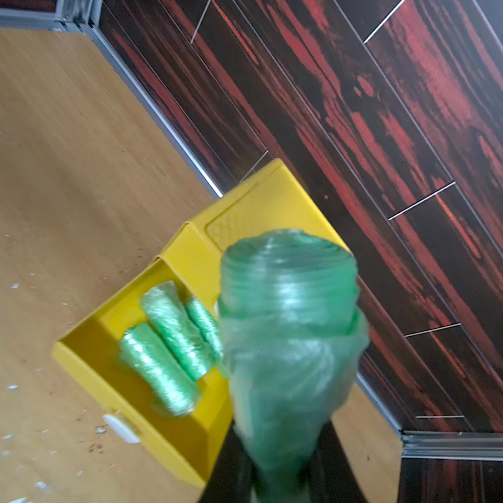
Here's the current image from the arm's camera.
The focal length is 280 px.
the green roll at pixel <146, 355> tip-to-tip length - 108 millimetres
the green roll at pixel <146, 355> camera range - 303 millimetres
